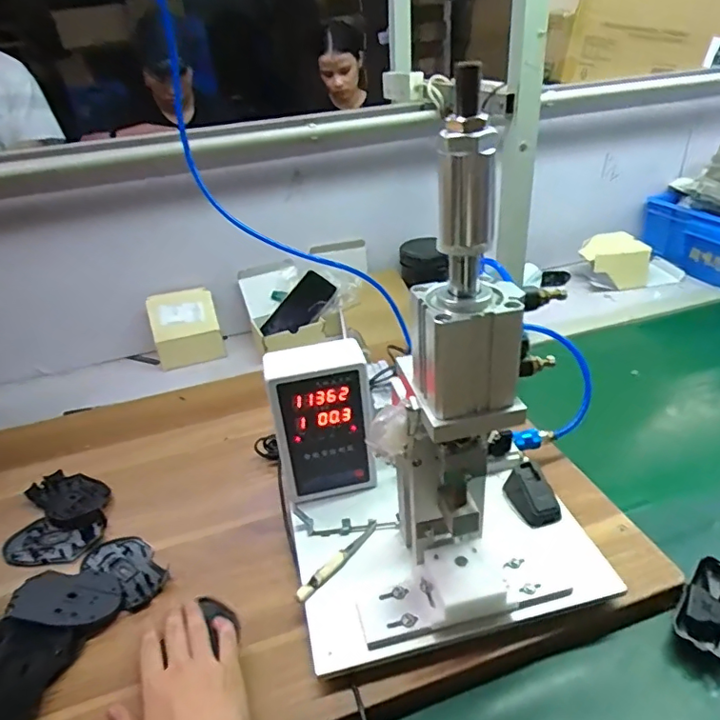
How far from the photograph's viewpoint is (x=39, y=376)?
963 mm

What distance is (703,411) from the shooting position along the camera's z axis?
1.037 meters

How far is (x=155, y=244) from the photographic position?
95.7cm

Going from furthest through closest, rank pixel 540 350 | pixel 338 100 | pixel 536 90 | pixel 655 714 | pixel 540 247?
pixel 338 100 → pixel 540 247 → pixel 540 350 → pixel 536 90 → pixel 655 714

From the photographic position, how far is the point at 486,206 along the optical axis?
334 millimetres

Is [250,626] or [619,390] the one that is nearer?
[250,626]

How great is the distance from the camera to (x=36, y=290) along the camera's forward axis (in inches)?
32.87

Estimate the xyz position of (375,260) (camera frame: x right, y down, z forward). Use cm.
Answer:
(3.9, -24.5, 132.7)

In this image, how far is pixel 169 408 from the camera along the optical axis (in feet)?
2.790

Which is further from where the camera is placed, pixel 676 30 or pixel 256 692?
pixel 676 30

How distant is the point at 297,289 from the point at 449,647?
719 millimetres

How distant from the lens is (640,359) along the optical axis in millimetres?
1098

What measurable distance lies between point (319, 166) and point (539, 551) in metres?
0.840

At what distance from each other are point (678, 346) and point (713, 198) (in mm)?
344

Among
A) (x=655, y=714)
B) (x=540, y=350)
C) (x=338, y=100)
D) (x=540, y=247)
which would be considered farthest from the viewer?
(x=338, y=100)

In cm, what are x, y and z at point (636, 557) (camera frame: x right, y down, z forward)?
(29.0, 20.7, 56.5)

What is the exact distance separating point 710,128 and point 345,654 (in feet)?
4.563

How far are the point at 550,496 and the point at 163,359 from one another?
0.729 m

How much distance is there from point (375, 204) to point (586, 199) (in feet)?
1.640

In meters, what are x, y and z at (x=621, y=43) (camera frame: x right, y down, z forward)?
(0.542, -0.657, 1.118)

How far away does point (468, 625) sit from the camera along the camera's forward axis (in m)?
0.489

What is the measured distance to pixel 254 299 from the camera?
1.046 m

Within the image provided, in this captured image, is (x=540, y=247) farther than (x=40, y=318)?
Yes
